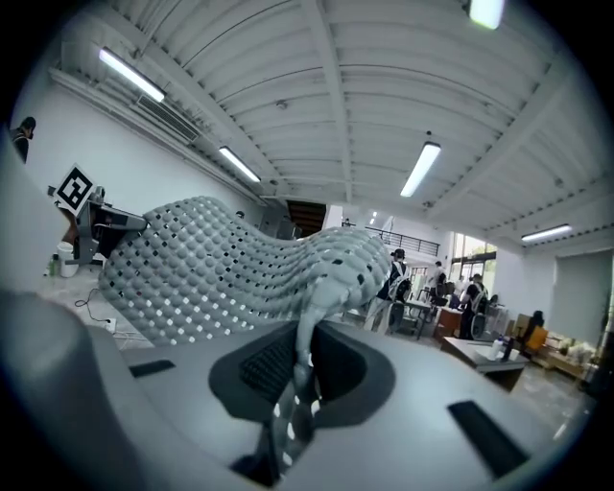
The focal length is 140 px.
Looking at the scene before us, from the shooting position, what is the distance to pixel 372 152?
5.897 feet

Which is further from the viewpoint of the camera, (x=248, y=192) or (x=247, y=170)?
(x=248, y=192)

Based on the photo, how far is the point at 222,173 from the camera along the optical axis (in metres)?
2.805

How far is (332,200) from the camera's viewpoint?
333.7 centimetres

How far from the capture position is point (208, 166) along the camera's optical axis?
247.2cm

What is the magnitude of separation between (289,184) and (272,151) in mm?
1250

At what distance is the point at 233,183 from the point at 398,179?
3610mm

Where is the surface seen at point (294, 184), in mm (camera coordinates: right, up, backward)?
(-383, 1610, -3541)

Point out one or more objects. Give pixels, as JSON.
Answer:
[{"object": "mat", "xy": [222, 268]}]

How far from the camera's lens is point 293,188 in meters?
3.673

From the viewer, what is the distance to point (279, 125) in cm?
167.7

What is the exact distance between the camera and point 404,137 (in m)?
1.328

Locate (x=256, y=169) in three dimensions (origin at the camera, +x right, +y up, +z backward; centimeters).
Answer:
(-123.4, 184.7, -308.6)

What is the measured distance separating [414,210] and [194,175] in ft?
16.882

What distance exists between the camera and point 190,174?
256.6cm

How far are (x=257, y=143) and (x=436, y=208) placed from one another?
352.5 centimetres

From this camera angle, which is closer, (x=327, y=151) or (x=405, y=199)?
(x=327, y=151)

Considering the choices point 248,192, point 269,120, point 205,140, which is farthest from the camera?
point 248,192
